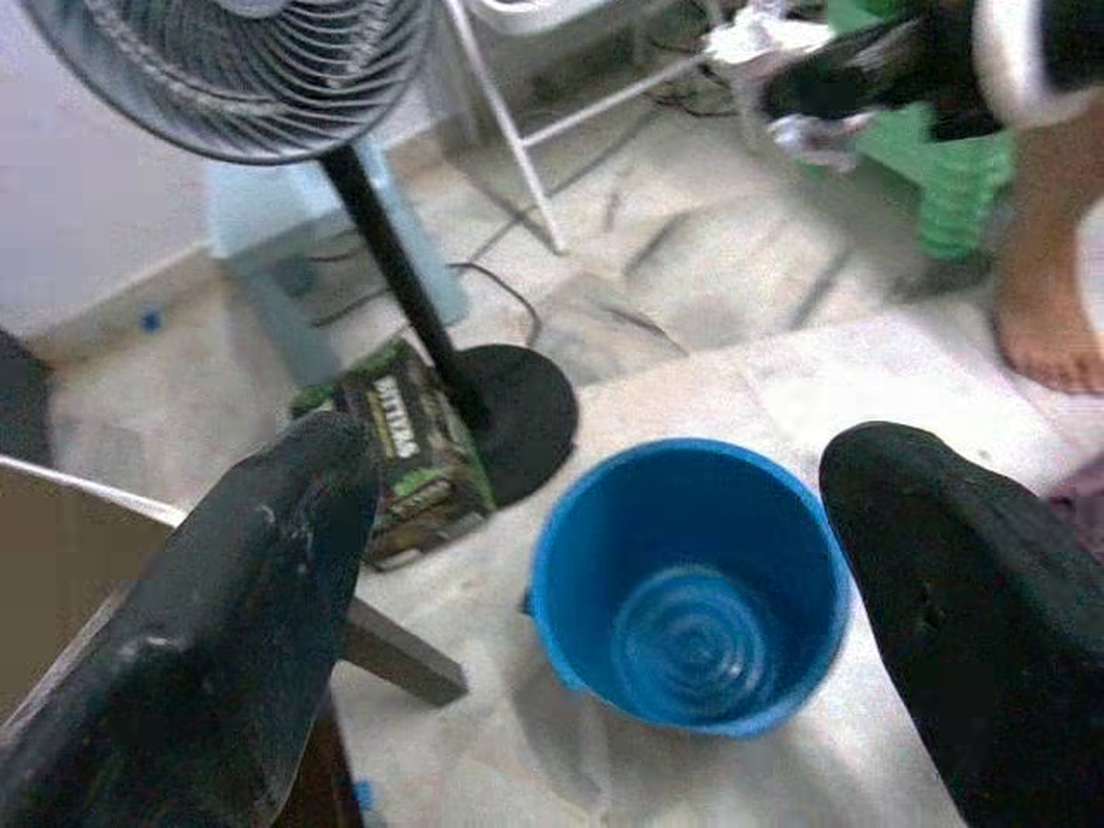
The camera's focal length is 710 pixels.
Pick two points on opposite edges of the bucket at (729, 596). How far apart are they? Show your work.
Actual size ~ 26.6 cm
Endpoints: (541, 534), (842, 634)
Size in the image = sqrt((842 - 541)**2 + (634 - 534)**2) = 317 px
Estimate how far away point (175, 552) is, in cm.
6.2
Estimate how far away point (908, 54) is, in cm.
25.1
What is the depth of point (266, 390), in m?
1.140
